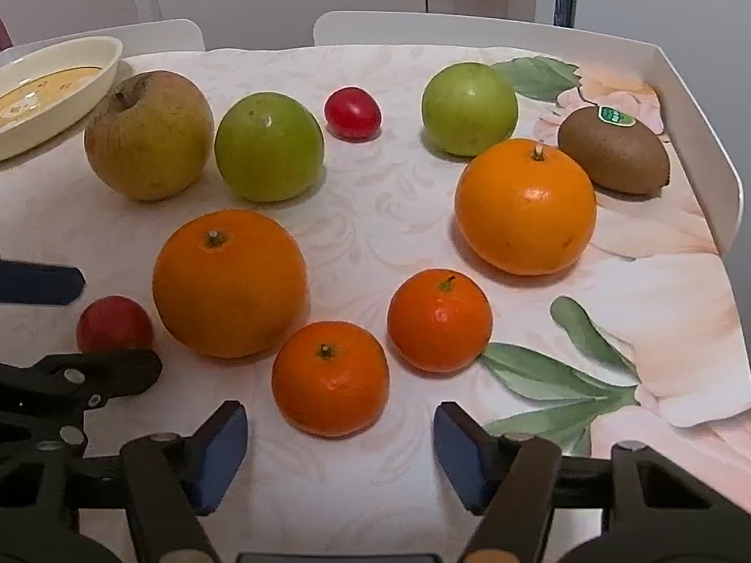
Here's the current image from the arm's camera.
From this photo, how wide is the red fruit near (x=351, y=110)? 3.2 centimetres.
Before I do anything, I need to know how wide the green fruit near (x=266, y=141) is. 5.3 centimetres.
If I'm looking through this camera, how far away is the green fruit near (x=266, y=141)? 23.0 centimetres.
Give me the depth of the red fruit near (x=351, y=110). 28.4 centimetres.
